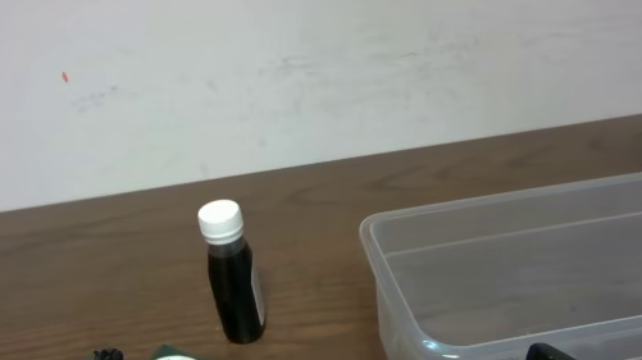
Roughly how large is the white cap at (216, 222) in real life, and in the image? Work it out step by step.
Actual size: about 3.0 cm
Edge pixels: (199, 227), (240, 217)
Apparent size = sqrt((240 - 199)^2 + (227 - 217)^2) = 42 px
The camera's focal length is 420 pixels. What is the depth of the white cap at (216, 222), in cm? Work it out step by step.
Depth = focal length * actual size / apparent size = 420 * 3.0 / 42 = 30.0 cm
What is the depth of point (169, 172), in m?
0.601
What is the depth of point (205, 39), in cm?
52.5
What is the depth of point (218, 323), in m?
0.366
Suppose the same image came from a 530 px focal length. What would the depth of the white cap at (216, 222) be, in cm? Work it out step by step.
Depth = focal length * actual size / apparent size = 530 * 3.0 / 42 = 37.9 cm
